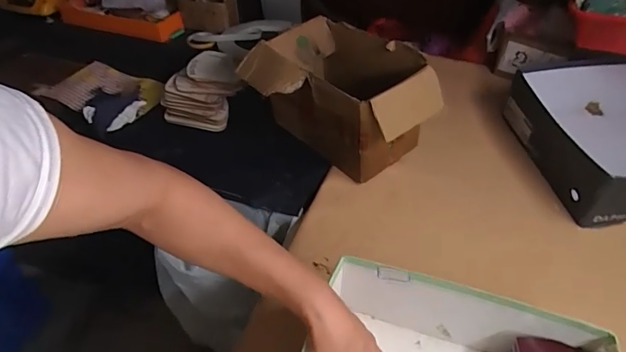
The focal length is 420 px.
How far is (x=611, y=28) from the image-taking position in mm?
693

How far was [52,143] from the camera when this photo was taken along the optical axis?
0.806 ft

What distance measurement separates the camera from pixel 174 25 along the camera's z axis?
1.21 metres

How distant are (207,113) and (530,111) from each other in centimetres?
63.1

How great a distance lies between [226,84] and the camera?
0.83 m

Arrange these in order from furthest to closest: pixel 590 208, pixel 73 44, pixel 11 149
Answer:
1. pixel 73 44
2. pixel 590 208
3. pixel 11 149

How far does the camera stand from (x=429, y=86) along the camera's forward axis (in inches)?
24.14

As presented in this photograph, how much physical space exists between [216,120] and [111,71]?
0.38 m

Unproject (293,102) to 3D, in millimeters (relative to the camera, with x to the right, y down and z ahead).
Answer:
(-34, -135, 748)

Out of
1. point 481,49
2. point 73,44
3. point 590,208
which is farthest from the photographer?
point 73,44

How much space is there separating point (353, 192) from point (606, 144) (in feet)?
1.81

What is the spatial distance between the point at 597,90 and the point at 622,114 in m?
0.07

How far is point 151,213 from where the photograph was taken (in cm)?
39.2

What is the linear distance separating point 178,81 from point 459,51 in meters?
0.71

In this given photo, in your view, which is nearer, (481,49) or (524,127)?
(524,127)

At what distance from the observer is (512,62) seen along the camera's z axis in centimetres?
92.7

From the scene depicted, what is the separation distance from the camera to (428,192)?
69.6 centimetres

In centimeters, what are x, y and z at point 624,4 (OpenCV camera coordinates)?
(58.6, -32.3, 72.1)

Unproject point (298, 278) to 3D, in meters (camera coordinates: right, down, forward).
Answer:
(-0.012, 0.093, 0.393)

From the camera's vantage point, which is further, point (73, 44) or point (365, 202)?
point (73, 44)

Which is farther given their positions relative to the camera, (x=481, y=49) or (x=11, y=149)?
(x=481, y=49)

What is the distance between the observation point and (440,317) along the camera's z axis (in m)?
0.52
